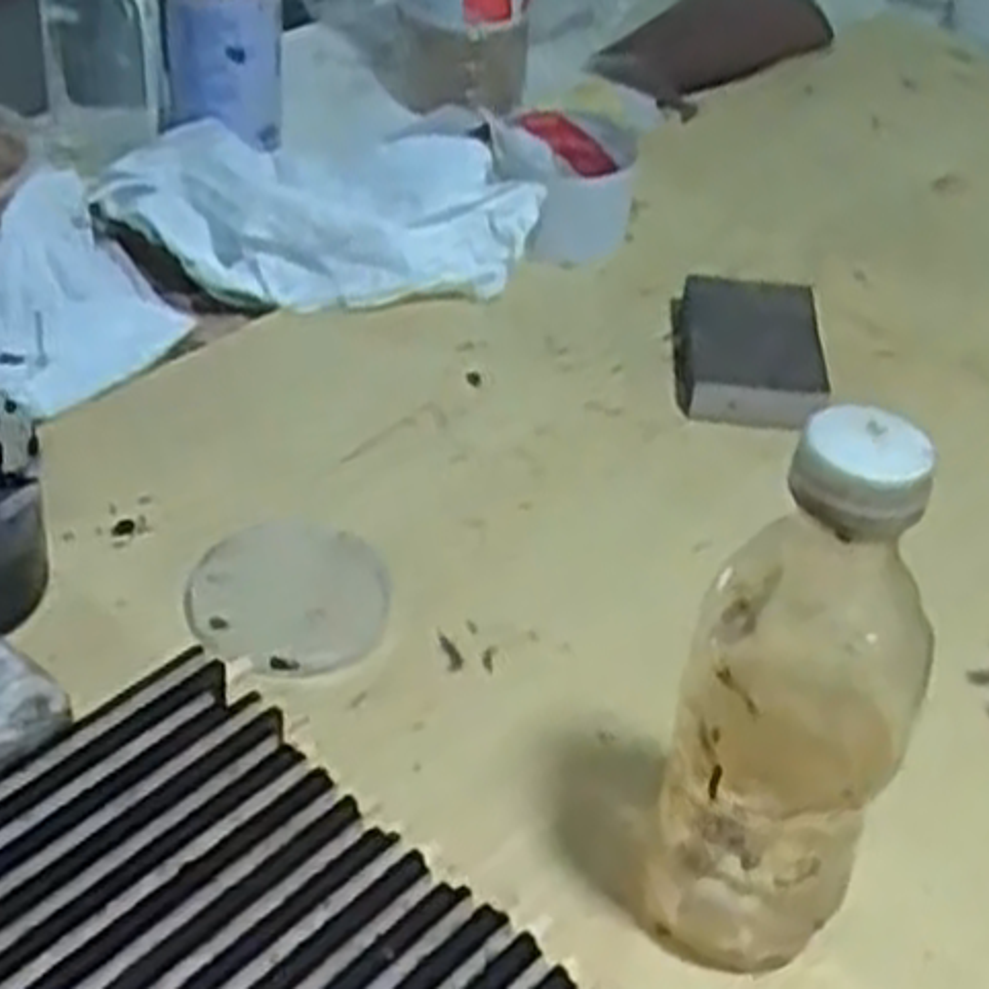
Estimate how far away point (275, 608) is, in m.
0.667
